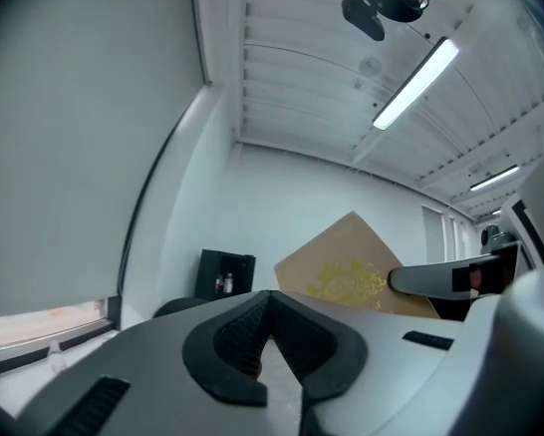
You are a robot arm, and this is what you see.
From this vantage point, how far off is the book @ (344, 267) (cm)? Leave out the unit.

17.2

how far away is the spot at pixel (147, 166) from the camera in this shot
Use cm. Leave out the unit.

81.4

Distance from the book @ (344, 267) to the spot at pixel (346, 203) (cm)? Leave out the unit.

249.5

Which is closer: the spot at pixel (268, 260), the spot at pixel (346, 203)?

spot at pixel (268, 260)

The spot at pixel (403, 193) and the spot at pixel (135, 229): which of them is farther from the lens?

spot at pixel (403, 193)

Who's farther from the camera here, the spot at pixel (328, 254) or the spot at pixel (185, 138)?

spot at pixel (185, 138)

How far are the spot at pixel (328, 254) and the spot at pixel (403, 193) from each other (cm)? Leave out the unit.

379.1

